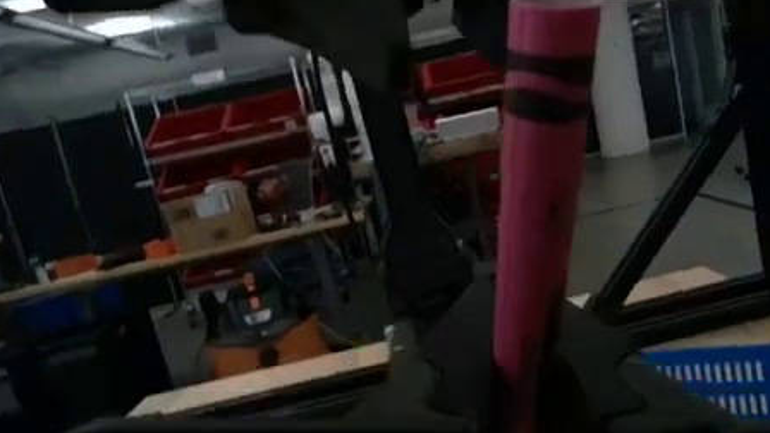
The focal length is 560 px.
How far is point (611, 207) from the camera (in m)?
4.146
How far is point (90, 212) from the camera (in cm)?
373.9
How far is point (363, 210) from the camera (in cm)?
264.5
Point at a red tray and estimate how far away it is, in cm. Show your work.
Pixel: (184, 131)
Edge pixels: (147, 139), (223, 122)
Span in pixels = √((223 - 147)² + (139 - 122)²) = 78 px
Physical span ≈ 47.5 cm
Distance from the camera = focal length · physical span / span in pixels = 560 · 47.5 / 78 = 341.0 cm
